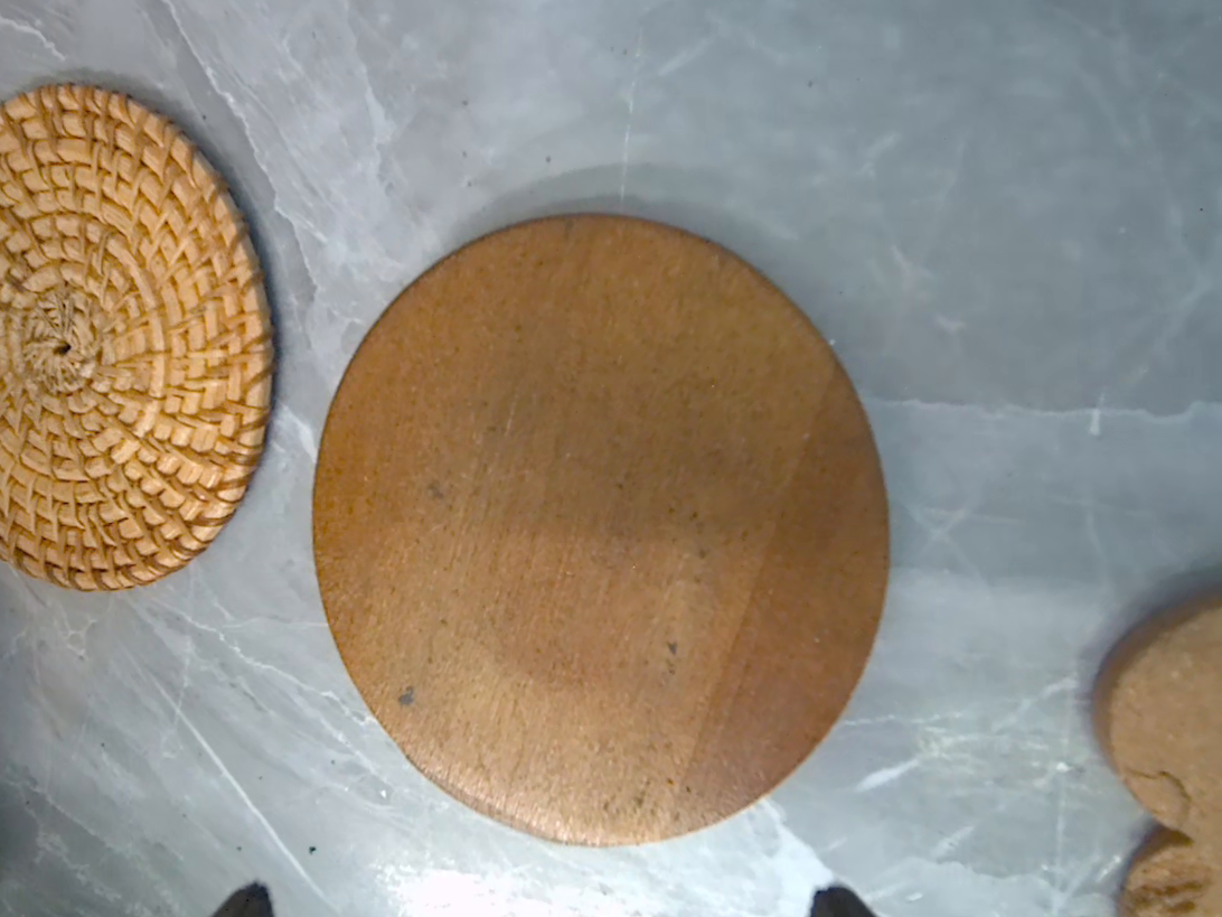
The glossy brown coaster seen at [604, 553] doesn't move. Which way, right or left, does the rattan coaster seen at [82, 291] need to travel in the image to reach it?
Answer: right
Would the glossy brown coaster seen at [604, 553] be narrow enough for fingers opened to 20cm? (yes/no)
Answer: yes
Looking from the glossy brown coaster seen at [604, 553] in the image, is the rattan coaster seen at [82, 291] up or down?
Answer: up
